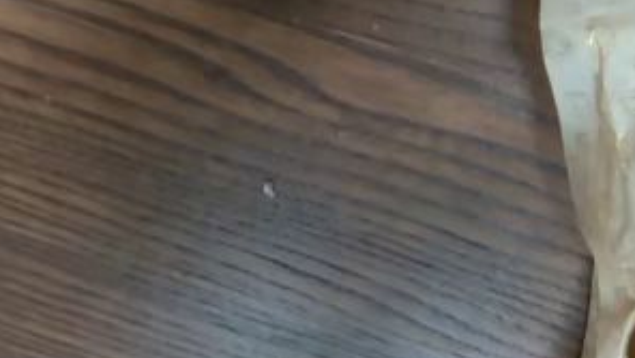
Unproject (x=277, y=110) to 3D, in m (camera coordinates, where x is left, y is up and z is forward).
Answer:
(0.009, 0.015, 0.157)

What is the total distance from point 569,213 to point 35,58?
0.416ft

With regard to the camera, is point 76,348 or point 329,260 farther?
point 76,348

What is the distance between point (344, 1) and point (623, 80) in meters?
0.058

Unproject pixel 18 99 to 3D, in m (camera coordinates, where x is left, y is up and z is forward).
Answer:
(0.071, 0.019, 0.168)

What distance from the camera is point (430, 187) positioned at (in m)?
0.157

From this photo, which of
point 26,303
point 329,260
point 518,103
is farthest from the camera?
point 26,303

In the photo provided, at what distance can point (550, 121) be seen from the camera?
0.147 metres

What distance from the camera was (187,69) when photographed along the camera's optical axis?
0.158 m

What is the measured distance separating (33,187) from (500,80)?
4.55 inches

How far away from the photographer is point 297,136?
159 millimetres

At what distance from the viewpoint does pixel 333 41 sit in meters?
0.150

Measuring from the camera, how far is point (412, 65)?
0.487 ft

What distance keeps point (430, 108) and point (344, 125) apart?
0.063 ft

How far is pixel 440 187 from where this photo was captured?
0.157 metres

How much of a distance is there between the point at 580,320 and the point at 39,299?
13.9 cm

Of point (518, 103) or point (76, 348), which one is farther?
point (76, 348)

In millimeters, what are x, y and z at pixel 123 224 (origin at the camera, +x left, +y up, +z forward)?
(48, -11, 175)

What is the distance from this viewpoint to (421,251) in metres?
0.163

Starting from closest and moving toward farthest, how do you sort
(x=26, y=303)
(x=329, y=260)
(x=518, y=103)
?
(x=518, y=103)
(x=329, y=260)
(x=26, y=303)

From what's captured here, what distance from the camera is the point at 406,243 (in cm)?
16.3

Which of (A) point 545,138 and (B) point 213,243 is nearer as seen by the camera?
(A) point 545,138

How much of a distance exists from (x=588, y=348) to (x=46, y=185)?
0.138 m
